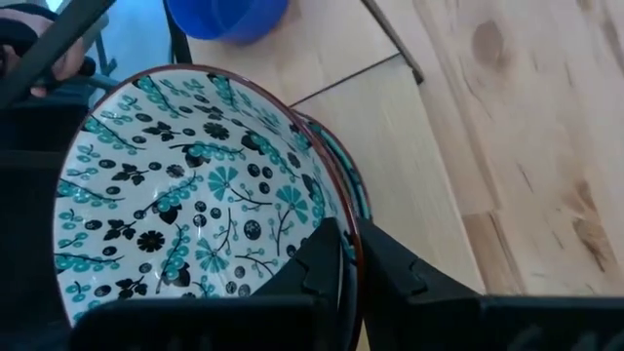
Input: camera to the point at (466, 40) distance pls
[centimeters] No need to be exact.
Output: 20 cm.
Input: What depth does the camera see the point at (368, 174) at? [centimeters] No need to be exact.
Output: 18 cm.
Input: Judging from the image, how far is the point at (466, 40) from the point at (228, 137)? [centimeters] No need to be exact.
Output: 16 cm.
Input: ok so the point at (271, 151) and the point at (448, 214), which one is further away from the camera in this shot
Output: The point at (448, 214).
Input: Check whether the distance from the camera to the point at (442, 267) exceeds 33 cm. Write 1 for yes and 0 for no.
Output: 0
Input: Work out how far the point at (115, 273) is from the camera's viewpoint. [centimeters] No need to be exact.
Output: 15 cm.
